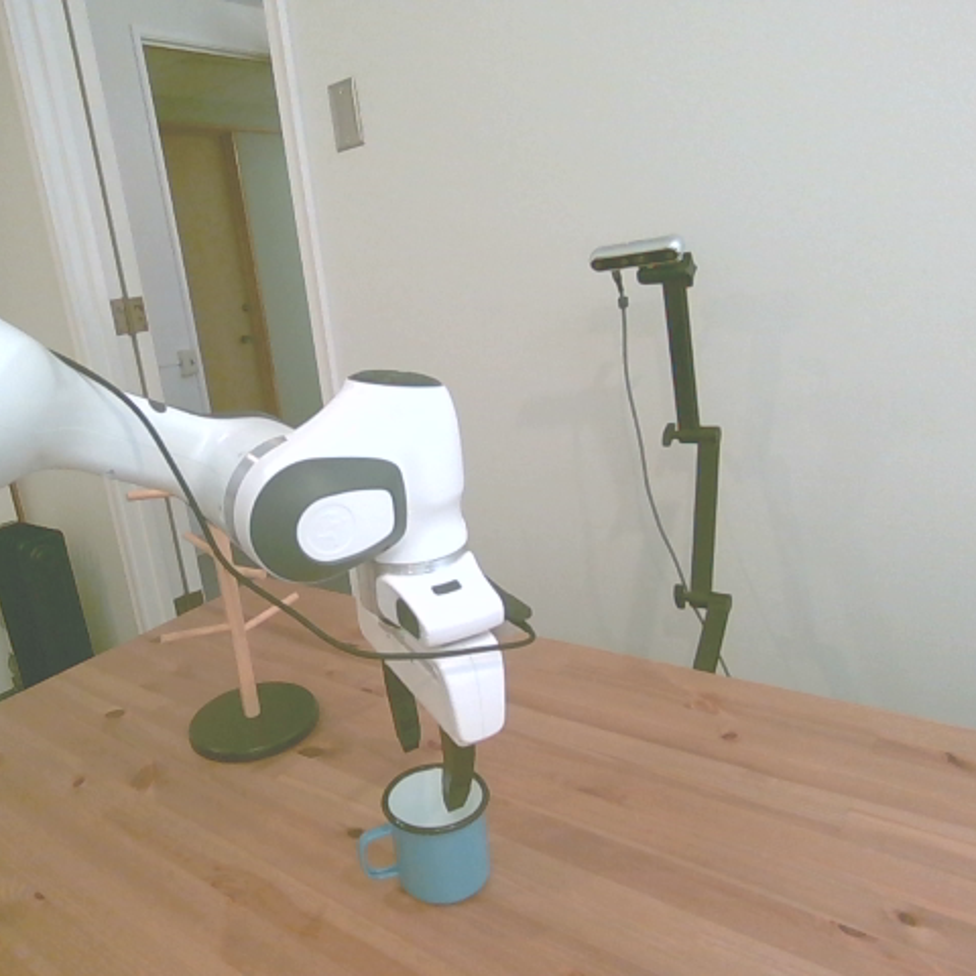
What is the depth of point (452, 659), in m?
0.55
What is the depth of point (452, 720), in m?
0.57
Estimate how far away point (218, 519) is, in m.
0.57
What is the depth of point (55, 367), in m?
0.46
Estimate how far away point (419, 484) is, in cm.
55.7
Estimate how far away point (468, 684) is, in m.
0.55
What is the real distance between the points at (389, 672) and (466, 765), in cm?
11.2
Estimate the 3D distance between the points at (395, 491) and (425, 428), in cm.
5.0
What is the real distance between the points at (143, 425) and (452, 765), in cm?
34.3
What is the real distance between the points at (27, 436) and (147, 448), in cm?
13.8
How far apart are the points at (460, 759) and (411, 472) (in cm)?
23.2
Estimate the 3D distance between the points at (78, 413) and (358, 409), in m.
0.18
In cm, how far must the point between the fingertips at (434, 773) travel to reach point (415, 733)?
4.3
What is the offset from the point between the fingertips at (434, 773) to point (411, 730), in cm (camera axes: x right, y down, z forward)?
-1.8, -2.8, 2.9
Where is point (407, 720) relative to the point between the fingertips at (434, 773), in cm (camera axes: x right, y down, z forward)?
-2.2, -3.8, 2.4
